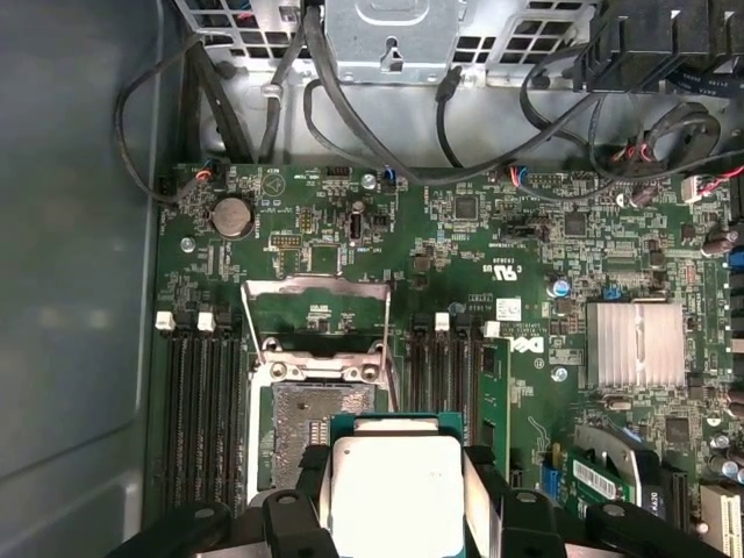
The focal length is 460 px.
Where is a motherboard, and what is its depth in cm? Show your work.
Location: (327, 291)
Endpoints: (154, 341), (732, 351)
Size in pixels = sqrt((732 - 154)^2 + (351 - 341)^2) = 578 px
Physical size: about 29.9 cm
Distance from the camera = focal length * physical size / size in pixels = 460 * 29.9 / 578 = 23.8 cm
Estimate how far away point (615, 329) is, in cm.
22.9
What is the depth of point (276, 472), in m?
0.230
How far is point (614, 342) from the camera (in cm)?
22.9
